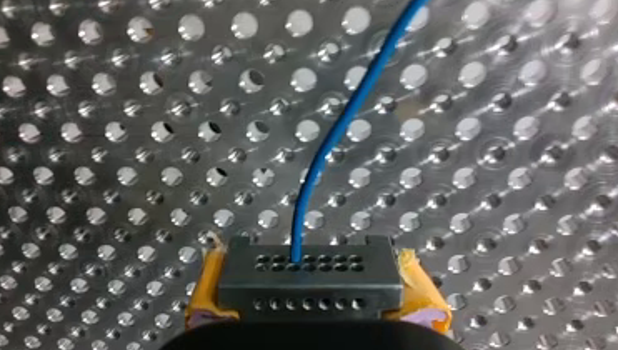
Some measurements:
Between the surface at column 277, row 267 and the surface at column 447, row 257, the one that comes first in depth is the surface at column 277, row 267.
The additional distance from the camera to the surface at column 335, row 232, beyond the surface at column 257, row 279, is 0.101m.
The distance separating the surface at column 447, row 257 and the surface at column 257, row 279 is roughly 0.121m.
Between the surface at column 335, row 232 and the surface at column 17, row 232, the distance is 0.153m.
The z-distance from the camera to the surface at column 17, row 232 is 0.238m.
